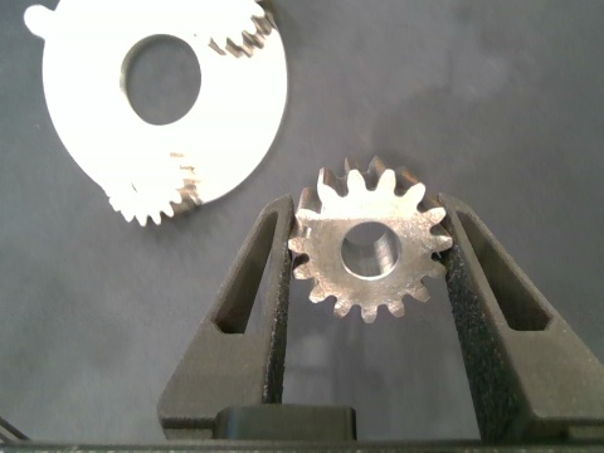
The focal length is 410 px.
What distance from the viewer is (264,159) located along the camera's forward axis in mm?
229

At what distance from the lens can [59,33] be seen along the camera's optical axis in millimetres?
229

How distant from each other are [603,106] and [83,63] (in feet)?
0.89

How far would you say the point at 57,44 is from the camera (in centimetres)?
23.0

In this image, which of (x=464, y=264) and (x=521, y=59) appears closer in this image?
(x=464, y=264)

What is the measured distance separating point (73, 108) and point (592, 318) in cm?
30.5

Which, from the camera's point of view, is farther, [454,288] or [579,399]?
[454,288]

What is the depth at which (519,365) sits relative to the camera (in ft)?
0.22

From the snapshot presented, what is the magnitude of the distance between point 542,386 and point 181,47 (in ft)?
0.76

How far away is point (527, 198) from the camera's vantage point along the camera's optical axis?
0.21 m

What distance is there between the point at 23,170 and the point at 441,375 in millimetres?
277

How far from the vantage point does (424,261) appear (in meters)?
0.10

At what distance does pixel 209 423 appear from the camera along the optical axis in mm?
64

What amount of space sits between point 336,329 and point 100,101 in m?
0.18

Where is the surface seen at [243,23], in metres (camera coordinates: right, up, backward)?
(-0.026, 0.092, -0.186)

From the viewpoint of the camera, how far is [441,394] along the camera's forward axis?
22.8 cm

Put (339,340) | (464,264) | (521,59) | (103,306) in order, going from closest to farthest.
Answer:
(464,264) < (521,59) < (339,340) < (103,306)

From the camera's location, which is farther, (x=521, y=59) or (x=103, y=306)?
(x=103, y=306)

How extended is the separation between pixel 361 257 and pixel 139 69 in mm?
188

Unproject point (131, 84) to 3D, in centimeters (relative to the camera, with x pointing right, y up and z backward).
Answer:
(-9.5, 8.0, -23.5)

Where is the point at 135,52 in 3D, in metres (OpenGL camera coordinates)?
(-0.091, 0.096, -0.229)

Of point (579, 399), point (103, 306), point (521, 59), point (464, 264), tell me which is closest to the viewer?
point (579, 399)

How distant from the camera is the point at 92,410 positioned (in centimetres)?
27.2
